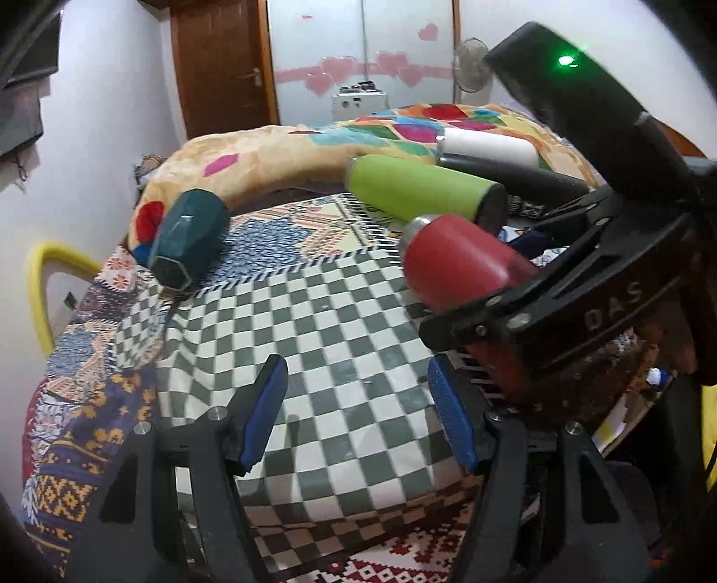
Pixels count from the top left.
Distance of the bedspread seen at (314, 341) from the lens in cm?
~16.9 cm.
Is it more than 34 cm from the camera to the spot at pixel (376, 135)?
Yes.
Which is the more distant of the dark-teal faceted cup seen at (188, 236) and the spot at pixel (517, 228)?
The spot at pixel (517, 228).
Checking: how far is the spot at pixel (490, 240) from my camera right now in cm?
~13.3 cm.
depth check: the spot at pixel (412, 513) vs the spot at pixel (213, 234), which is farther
The spot at pixel (213, 234).
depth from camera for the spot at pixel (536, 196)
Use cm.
~24.0 cm.
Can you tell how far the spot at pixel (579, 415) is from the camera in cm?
~11.1 cm.
